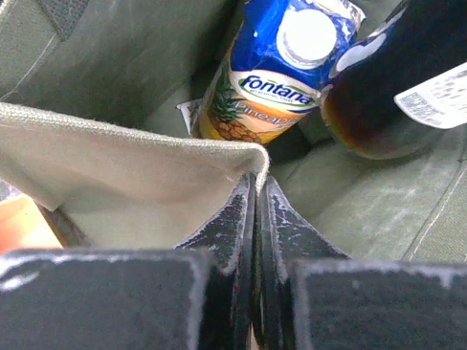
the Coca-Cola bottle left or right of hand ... Right
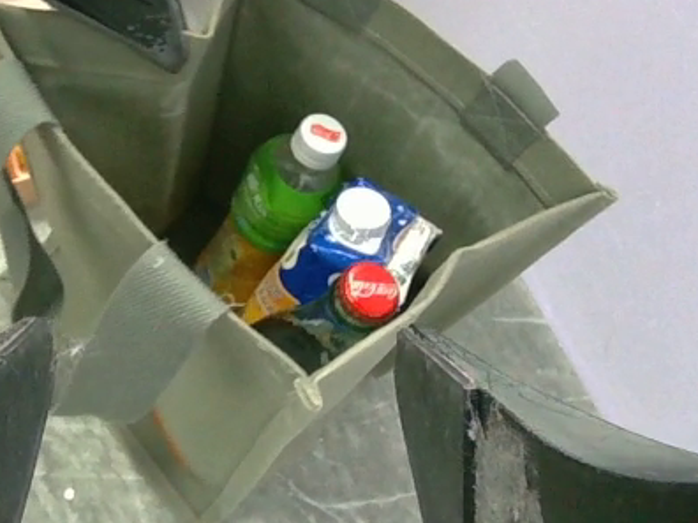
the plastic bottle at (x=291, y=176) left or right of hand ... Right
